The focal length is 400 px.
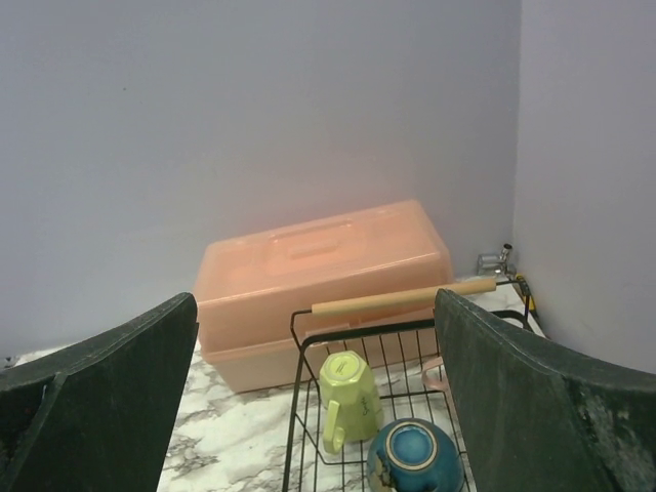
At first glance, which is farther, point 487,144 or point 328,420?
point 487,144

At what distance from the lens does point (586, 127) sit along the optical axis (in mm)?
495

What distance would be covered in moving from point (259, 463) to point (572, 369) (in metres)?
0.617

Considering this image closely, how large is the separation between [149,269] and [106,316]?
18.2 cm

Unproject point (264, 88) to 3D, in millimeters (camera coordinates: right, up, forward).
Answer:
(-106, 257, 647)

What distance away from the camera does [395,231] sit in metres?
0.658

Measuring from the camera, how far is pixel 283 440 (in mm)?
618

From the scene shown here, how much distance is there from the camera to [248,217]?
77.2 cm

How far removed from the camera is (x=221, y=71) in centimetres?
63.1

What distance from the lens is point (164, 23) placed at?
0.593 metres

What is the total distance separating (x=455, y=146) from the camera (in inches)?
27.76

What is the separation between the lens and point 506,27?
60.6 cm

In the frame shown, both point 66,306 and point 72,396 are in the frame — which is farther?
point 66,306

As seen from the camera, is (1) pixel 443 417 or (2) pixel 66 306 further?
(2) pixel 66 306

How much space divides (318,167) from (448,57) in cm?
27.5

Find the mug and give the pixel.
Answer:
[354,405]

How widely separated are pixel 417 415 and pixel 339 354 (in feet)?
0.541

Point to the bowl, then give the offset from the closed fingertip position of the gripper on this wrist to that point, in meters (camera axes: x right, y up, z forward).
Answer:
(415,457), offset (0.105, -0.225, 0.318)

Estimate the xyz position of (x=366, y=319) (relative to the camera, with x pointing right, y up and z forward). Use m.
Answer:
(0.052, -0.103, 0.582)
